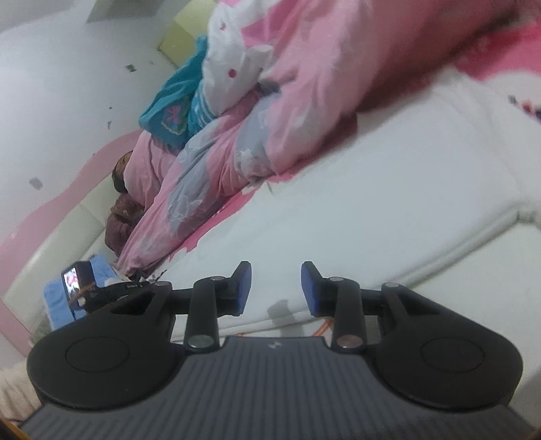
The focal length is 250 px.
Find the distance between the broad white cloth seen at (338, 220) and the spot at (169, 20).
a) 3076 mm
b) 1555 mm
a
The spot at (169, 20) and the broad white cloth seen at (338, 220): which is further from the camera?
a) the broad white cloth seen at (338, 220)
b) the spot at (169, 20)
b
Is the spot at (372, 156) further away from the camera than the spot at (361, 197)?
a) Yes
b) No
a
